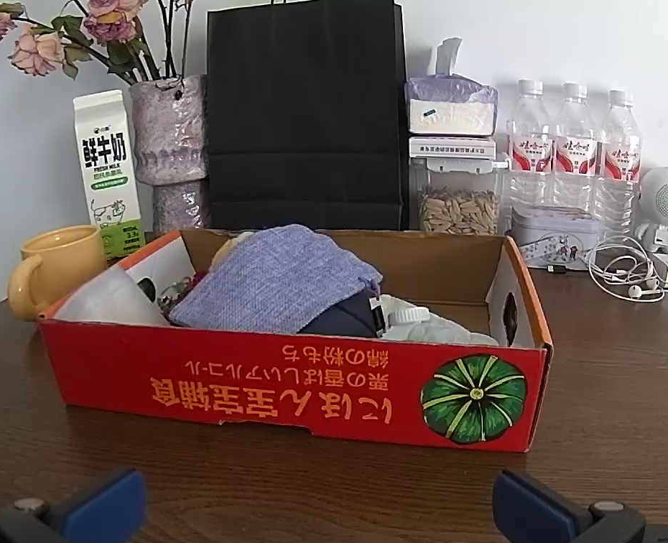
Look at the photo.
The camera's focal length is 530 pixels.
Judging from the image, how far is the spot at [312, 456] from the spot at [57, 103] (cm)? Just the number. 83.4
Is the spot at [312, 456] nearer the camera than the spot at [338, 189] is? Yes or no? Yes
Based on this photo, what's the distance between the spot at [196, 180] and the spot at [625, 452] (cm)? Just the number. 61.8
